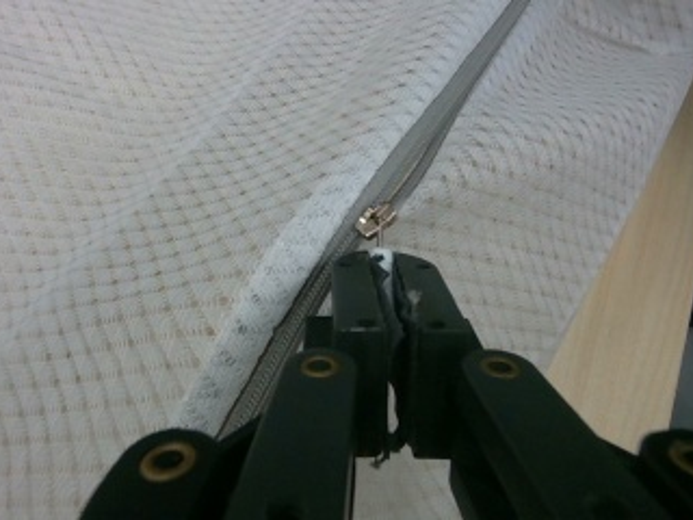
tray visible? No
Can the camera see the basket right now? No
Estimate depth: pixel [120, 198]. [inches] 6.2 inches
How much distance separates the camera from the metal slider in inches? 5.5 inches
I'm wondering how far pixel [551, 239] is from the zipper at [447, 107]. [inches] 2.4 inches
